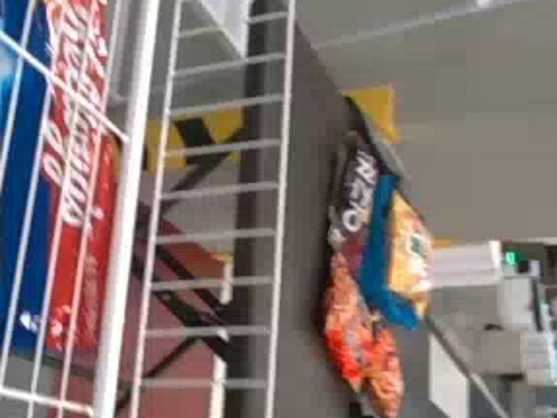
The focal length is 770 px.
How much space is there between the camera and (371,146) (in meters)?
1.551

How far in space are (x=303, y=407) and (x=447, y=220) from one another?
1116 millimetres

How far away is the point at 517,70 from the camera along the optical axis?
1633mm

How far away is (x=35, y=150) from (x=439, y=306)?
5.900 m

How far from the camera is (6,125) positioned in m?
0.394

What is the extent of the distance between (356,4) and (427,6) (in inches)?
7.02

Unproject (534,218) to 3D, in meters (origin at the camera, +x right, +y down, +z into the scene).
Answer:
(0.702, 0.030, 2.161)

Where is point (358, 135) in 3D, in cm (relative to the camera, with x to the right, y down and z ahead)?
(15.3, -14.2, 152.2)

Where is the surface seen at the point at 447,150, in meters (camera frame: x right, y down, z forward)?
(0.388, -0.133, 1.819)

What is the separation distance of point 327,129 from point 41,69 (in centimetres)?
107.5

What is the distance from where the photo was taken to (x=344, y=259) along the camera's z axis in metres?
1.379

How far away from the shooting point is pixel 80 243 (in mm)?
419

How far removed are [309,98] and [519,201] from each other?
911 mm

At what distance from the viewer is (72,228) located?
1.376 ft

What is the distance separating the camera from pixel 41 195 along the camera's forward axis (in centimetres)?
40.6

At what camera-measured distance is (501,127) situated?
170.8 cm

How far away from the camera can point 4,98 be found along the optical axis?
395mm
